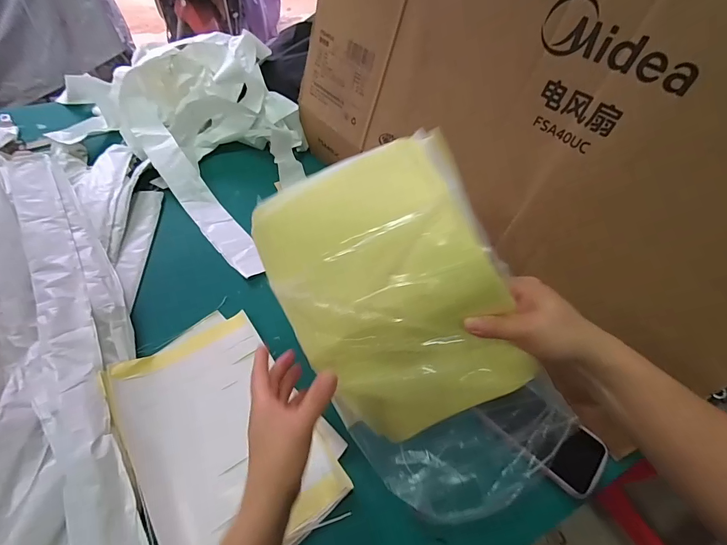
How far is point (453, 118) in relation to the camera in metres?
0.528

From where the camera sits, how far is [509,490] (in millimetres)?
387

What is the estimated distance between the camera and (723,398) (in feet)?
1.765

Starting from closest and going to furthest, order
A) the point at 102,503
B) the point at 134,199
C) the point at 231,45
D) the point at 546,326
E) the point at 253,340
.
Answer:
the point at 546,326
the point at 102,503
the point at 253,340
the point at 134,199
the point at 231,45

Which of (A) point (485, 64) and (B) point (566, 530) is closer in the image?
(A) point (485, 64)

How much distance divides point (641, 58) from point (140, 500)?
26.43 inches

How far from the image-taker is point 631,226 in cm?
37.6

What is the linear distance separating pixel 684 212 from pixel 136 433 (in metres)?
0.596

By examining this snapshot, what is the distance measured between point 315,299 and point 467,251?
13.9cm

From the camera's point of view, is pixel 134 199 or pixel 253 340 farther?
pixel 134 199

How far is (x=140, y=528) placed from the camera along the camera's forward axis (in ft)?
1.180

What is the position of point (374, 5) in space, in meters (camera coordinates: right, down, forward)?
(0.017, -0.411, 0.577)

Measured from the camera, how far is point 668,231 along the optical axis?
1.125 ft

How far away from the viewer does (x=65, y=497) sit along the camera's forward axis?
360 millimetres

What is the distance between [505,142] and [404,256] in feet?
0.885

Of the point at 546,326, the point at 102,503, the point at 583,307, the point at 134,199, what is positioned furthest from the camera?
the point at 134,199

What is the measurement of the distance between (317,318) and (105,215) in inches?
20.74

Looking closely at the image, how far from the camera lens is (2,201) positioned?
23.85 inches

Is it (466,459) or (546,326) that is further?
(466,459)

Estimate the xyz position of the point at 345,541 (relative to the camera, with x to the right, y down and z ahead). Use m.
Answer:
(-0.019, 0.289, 0.402)

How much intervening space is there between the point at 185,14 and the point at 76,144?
6.565ft

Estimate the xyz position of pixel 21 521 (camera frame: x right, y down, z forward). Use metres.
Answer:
(-0.317, 0.231, 0.348)

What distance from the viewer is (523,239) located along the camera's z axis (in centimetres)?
49.5
